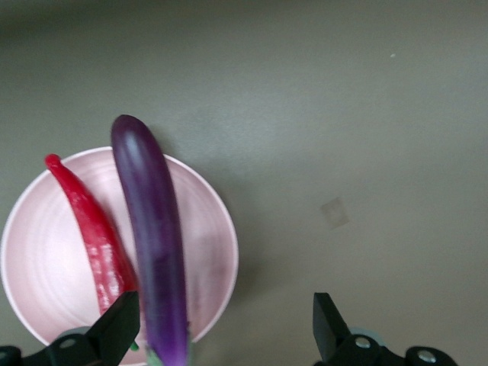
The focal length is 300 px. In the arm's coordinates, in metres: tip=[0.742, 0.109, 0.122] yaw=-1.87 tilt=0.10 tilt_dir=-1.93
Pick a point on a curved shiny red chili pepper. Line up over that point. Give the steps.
Curved shiny red chili pepper: pixel (114, 276)
Spot straight below the gripper: (223, 242)
Gap right in the picture ≈ -0.094 m
Gap up in the picture ≈ -0.022 m
Picture right, in the arm's axes = (cos(yaw), sin(yaw)) = (cos(-1.87), sin(-1.87)) = (-0.295, -0.956)
Picture up, in the arm's axes = (-sin(yaw), cos(yaw)) = (0.956, -0.295)
Move = gap right × picture right + gap up × picture up = -0.094 × (-0.295, -0.956) + (-0.022) × (0.956, -0.295) = (0.007, 0.096) m
Target = tip + move = (0.742, 0.109) + (0.007, 0.096) = (0.749, 0.205) m
Length of the move = √(0.007² + 0.096²) = 0.096 m
Lined up already (within 0.02 m)? 0.096 ≥ 0.02, so no
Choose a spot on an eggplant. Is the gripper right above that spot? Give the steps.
Eggplant: pixel (142, 171)
Spot straight below the gripper: (223, 242)
Gap right in the picture ≈ -0.058 m
Gap up in the picture ≈ 0.069 m
Picture right, in the arm's axes = (cos(yaw), sin(yaw)) = (cos(-1.87), sin(-1.87)) = (-0.295, -0.956)
Picture up, in the arm's axes = (-sin(yaw), cos(yaw)) = (0.956, -0.295)
Move = gap right × picture right + gap up × picture up = -0.058 × (-0.295, -0.956) + 0.069 × (0.956, -0.295) = (0.083, 0.035) m
Target = tip + move = (0.742, 0.109) + (0.083, 0.035) = (0.825, 0.144) m
Length of the move = √(0.083² + 0.035²) = 0.090 m
Lined up (within 0.02 m)? 0.090 ≥ 0.02, so no
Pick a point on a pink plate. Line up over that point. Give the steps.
Pink plate: pixel (46, 274)
Spot straight below the gripper: (223, 242)
Gap right in the picture ≈ -0.163 m
Gap up in the picture ≈ -0.025 m
Picture right, in the arm's axes = (cos(yaw), sin(yaw)) = (cos(-1.87), sin(-1.87)) = (-0.295, -0.956)
Picture up, in the arm's axes = (-sin(yaw), cos(yaw)) = (0.956, -0.295)
Move = gap right × picture right + gap up × picture up = -0.163 × (-0.295, -0.956) + (-0.025) × (0.956, -0.295) = (0.024, 0.163) m
Target = tip + move = (0.742, 0.109) + (0.024, 0.163) = (0.766, 0.272) m
Length of the move = √(0.024² + 0.163²) = 0.165 m
Lined up already (within 0.02 m)? 0.165 ≥ 0.02, so no
